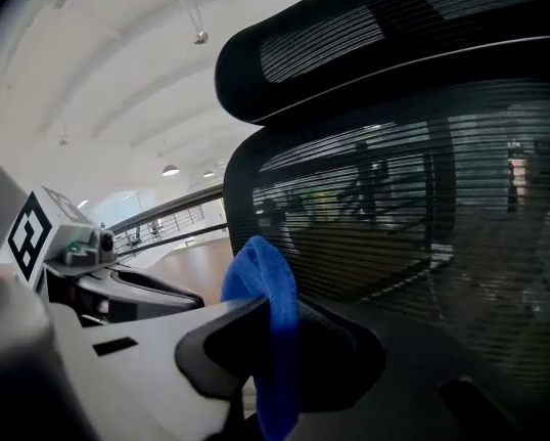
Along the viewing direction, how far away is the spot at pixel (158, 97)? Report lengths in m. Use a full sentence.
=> Seen from the camera, the spot at pixel (158, 97) lies at a depth of 2.51 m.
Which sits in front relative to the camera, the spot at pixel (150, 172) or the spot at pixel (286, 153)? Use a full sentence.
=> Of the spot at pixel (150, 172) and the spot at pixel (286, 153), nearest the camera position is the spot at pixel (286, 153).
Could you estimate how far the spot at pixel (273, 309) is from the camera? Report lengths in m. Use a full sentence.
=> The spot at pixel (273, 309) sits 0.10 m from the camera.
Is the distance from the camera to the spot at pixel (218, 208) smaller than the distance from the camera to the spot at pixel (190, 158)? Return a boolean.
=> False
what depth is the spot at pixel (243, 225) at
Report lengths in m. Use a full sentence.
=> From the viewpoint of this photo, the spot at pixel (243, 225) is 0.20 m away.
